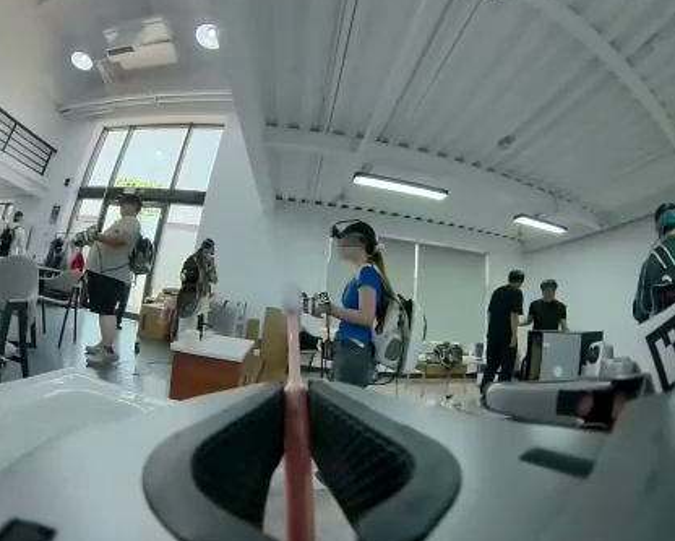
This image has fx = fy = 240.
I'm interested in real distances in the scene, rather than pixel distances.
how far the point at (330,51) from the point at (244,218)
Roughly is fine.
approx 3.2m

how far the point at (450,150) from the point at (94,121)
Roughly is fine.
approx 7.5m

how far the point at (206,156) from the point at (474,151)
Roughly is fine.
approx 4.7m

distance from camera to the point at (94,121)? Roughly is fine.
Around 3.6m.

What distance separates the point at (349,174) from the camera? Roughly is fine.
3.2m from the camera.

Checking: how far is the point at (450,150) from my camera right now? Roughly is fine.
I'd say 2.5m.

